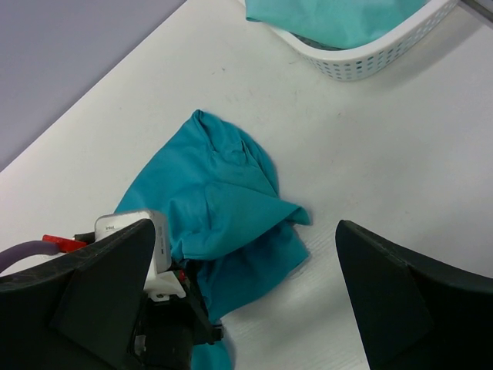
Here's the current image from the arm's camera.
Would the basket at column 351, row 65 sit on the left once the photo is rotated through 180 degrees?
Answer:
yes
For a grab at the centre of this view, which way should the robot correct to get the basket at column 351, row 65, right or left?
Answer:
right
